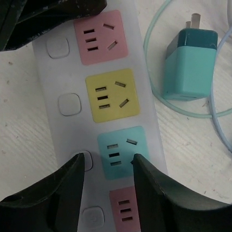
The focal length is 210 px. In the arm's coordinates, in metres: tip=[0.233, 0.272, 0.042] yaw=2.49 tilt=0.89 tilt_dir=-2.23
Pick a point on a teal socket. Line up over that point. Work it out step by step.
Teal socket: pixel (122, 152)
Going straight down, the gripper lands at: (108, 158)
Gap right in the image ≈ 0.010 m
Gap up in the image ≈ 0.005 m
Image right, in the arm's axes = (cos(yaw), sin(yaw)) = (cos(2.49), sin(2.49)) = (-0.795, 0.606)
Image up, in the arm's axes = (-sin(yaw), cos(yaw)) = (-0.606, -0.795)
Move = gap right × image right + gap up × image up = 0.010 × (-0.795, 0.606) + 0.005 × (-0.606, -0.795) = (-0.011, 0.002) m
Target = tip + move = (0.233, 0.272) + (-0.011, 0.002) = (0.222, 0.274) m
Distance to move = √((-0.011)² + 0.002²) = 0.011 m
Lined up before moving (within 0.02 m)? 0.011 < 0.02, so yes
